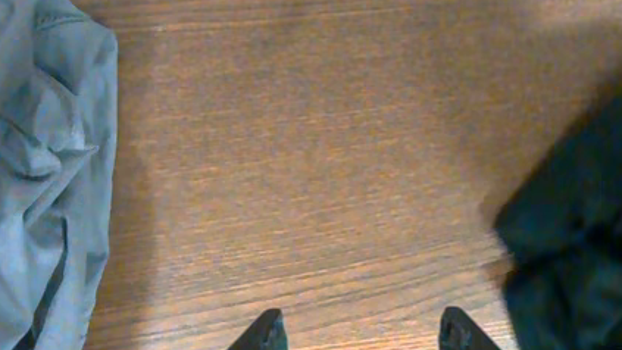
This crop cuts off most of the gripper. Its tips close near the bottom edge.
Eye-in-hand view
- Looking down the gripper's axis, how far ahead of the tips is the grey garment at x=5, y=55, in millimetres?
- 132 mm more.
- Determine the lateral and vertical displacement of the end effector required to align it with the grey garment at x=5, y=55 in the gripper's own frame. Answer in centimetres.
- You'd move 15.5 cm left and 2.5 cm up.
